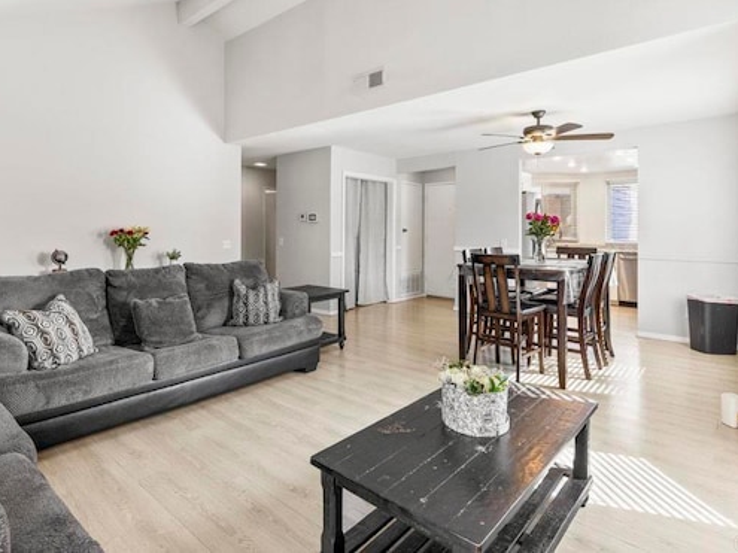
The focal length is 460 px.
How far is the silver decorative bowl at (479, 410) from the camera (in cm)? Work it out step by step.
Endpoints: (440, 410), (508, 410)
Actual span ≈ 26.6 cm
Span in the image = 508 − 440 = 68 px
Distance = focal length × actual span ÷ span in the image = 460 × 26.6 ÷ 68 = 179.9 cm
